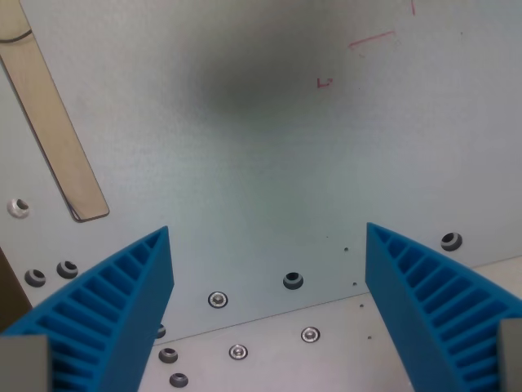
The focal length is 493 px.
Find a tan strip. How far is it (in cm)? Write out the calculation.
Location: (53, 122)
Edge pixels: (28, 119), (63, 103)
Apparent size = √((63 − 28)² + (119 − 103)²) = 38 px
Actual size ≈ 3.0 cm
Distance from the camera = focal length × actual size ÷ apparent size = 493 × 3.0 ÷ 38 = 38.9 cm
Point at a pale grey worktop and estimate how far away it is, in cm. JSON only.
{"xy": [268, 163], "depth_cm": 39.8}
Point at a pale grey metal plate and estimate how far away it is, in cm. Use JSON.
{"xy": [261, 147], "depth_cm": 39.3}
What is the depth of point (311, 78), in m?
0.37
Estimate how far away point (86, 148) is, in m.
0.39
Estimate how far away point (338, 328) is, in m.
0.47
